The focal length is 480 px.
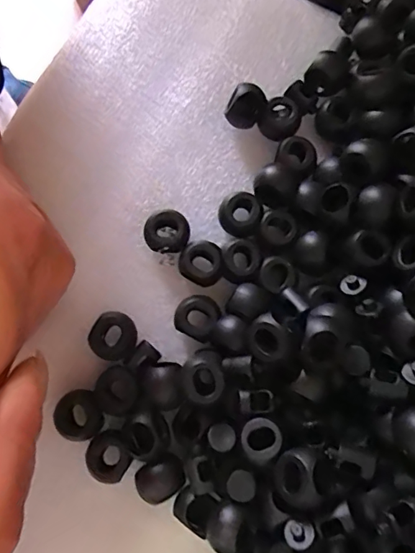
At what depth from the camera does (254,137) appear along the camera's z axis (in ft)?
0.664

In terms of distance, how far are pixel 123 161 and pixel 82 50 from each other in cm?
5.5

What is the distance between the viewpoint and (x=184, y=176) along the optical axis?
0.201m

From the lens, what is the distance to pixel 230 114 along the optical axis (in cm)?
19.7

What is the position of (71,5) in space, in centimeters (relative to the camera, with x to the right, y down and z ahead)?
(-31.8, -63.3, 110.8)

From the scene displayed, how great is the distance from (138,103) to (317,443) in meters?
0.153

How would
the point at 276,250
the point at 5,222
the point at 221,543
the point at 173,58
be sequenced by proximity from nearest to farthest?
the point at 5,222, the point at 221,543, the point at 276,250, the point at 173,58

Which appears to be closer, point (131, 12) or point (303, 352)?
point (303, 352)

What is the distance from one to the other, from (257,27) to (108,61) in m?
0.069

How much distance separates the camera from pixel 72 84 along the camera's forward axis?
0.204 meters

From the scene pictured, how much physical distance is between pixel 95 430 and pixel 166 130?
12.4 centimetres

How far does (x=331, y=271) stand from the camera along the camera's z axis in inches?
7.11

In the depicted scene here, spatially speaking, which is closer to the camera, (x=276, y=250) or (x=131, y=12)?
(x=276, y=250)

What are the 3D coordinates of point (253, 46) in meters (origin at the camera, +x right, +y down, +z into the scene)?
(0.020, -0.103, 0.213)

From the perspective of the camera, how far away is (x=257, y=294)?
0.179 m

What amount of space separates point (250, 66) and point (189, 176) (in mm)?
58

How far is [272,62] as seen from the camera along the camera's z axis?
0.694 feet

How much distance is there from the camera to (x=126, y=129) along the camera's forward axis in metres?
0.204

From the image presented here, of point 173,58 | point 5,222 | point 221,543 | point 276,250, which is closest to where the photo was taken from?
point 5,222

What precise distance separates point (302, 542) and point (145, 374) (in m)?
0.073

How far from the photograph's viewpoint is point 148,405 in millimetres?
172

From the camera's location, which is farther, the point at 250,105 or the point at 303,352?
the point at 250,105

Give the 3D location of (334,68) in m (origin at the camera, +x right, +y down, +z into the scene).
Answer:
(0.052, -0.086, 0.197)
